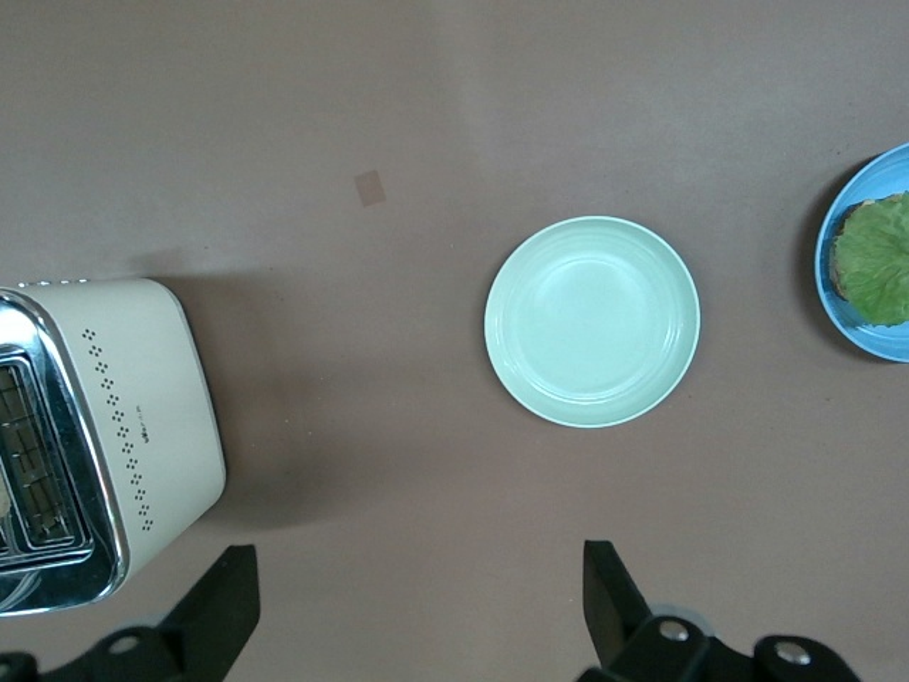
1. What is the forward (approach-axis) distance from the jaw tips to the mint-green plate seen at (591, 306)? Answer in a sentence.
Measured along the approach axis, the fingertips are short of the mint-green plate by 37.2 cm.
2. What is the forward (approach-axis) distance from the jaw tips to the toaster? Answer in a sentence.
Measured along the approach axis, the fingertips are short of the toaster by 24.4 cm.
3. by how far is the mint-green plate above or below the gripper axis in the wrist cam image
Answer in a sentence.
The up/down offset of the mint-green plate from the tool axis, in the gripper frame, is 6.9 cm up.
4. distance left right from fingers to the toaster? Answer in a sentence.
Taken left-right from the claw, the toaster is located 25.2 cm to the left.
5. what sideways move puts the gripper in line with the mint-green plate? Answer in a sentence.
Laterally, the mint-green plate lies away from the gripper tips by 13.7 cm to the right.
